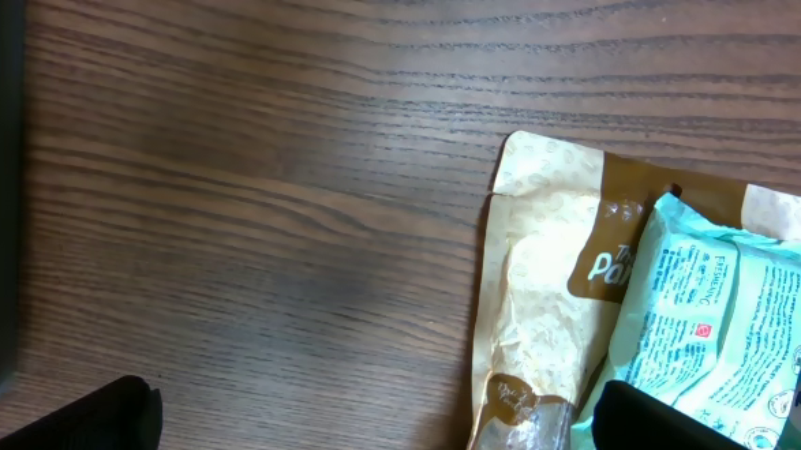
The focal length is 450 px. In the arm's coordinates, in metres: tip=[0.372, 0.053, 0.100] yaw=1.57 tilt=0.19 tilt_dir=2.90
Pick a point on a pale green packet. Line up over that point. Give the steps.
Pale green packet: at (706, 341)
Going straight down, the gripper lands at: (352, 258)
Error right in the image: about 0.140 m
Error up in the image: about -0.023 m
Image right, in the arm's axes = (cos(yaw), sin(yaw)) = (cos(1.57), sin(1.57)) = (0.001, 1.000)
Image up, in the arm's axes = (-sin(yaw), cos(yaw)) = (-1.000, 0.001)
Move = error right * image right + error up * image up = 0.140 * (0.001, 1.000) + (-0.023) * (-1.000, 0.001) = (0.023, 0.140) m
New position = tip + move = (0.372, 0.053) + (0.023, 0.140) = (0.395, 0.193) m
Distance to move = sqrt(0.023^2 + 0.140^2) = 0.142 m
Lined up before the move (within 0.02 m)? 0.142 >= 0.02, so no
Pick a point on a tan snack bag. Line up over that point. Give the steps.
Tan snack bag: at (575, 197)
Going straight down, the gripper lands at: (352, 258)
Error right in the image: about 0.093 m
Error up in the image: about 0.029 m
Image right, in the arm's axes = (cos(yaw), sin(yaw)) = (cos(1.57), sin(1.57)) = (0.001, 1.000)
Image up, in the arm's axes = (-sin(yaw), cos(yaw)) = (-1.000, 0.001)
Move = error right * image right + error up * image up = 0.093 * (0.001, 1.000) + 0.029 * (-1.000, 0.001) = (-0.029, 0.093) m
New position = tip + move = (0.372, 0.053) + (-0.029, 0.093) = (0.343, 0.146) m
Distance to move = sqrt((-0.029)^2 + 0.093^2) = 0.097 m
Lined up before the move (within 0.02 m)? 0.097 >= 0.02, so no
